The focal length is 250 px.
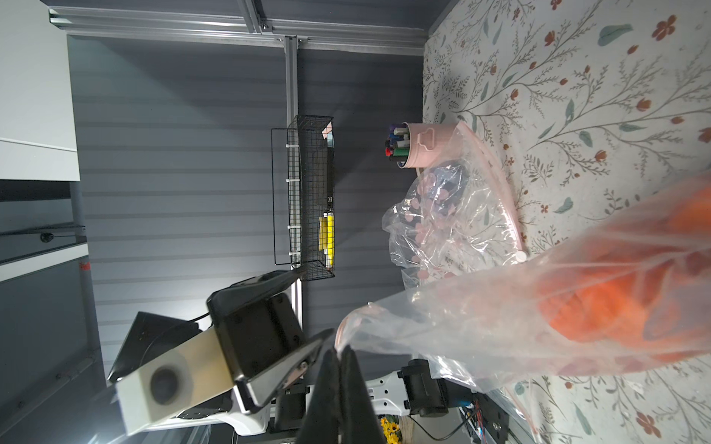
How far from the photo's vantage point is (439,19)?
0.621m

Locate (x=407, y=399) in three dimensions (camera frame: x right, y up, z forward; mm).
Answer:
(98, -314, 492)

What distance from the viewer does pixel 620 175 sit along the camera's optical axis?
278 mm

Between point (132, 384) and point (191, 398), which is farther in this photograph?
point (191, 398)

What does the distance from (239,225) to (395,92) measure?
577 mm

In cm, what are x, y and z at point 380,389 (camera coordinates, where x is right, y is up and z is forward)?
(4.7, -30.0, 49.5)

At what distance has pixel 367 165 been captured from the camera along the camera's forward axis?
0.757 metres

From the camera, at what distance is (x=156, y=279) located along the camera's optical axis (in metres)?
0.690

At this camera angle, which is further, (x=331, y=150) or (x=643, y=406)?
(x=331, y=150)

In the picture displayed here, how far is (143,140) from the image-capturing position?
0.653 meters

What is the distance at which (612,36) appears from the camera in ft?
0.917

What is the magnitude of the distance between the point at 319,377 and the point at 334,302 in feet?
2.389

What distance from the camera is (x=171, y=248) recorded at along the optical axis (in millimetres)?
688

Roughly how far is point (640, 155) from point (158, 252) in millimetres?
941

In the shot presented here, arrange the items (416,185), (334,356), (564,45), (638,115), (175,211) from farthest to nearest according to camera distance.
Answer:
(175,211) → (416,185) → (564,45) → (638,115) → (334,356)

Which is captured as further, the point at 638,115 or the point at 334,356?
the point at 638,115

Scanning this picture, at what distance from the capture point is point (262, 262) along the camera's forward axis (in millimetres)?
727

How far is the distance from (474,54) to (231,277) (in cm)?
77.1

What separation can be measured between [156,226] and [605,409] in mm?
929

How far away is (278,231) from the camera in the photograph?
72.9 centimetres

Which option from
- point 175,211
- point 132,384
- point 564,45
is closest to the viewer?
point 132,384

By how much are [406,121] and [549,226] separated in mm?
506

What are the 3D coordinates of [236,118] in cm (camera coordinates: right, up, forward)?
(-32.9, 26.7, 68.5)
